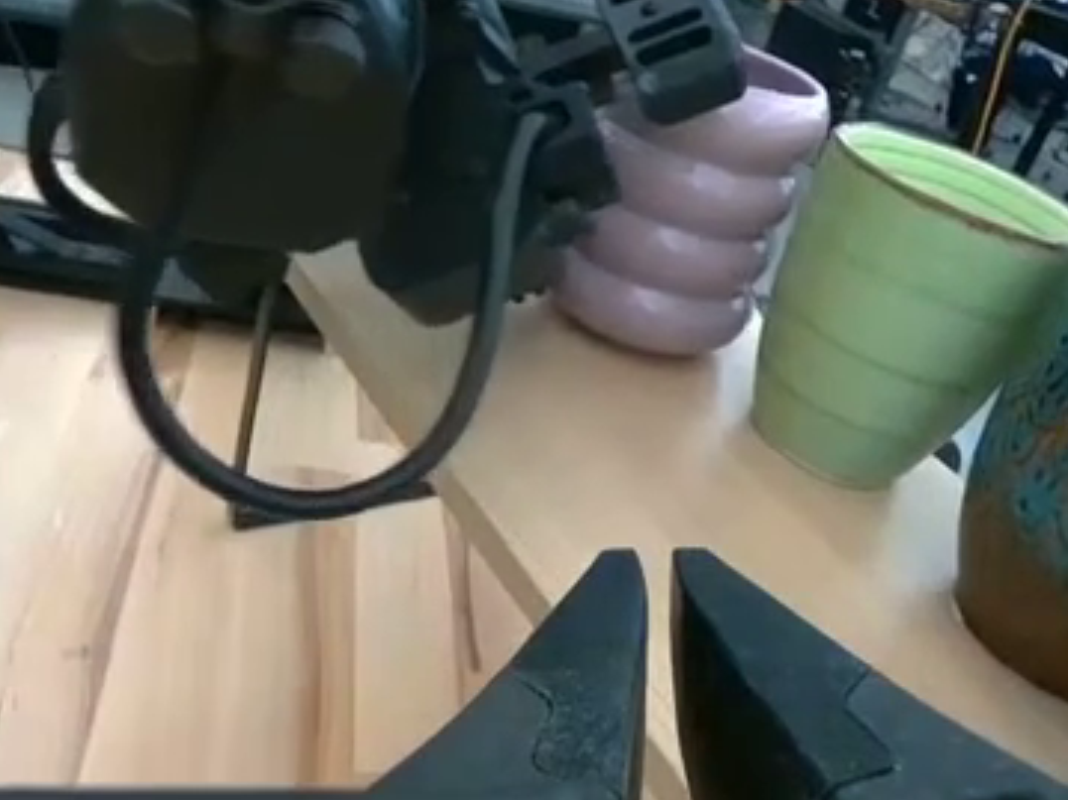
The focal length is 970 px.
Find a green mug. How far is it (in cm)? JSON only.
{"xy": [932, 251], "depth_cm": 27.4}
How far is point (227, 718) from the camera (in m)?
0.361
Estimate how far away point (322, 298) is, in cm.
33.9
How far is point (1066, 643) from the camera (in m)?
0.255
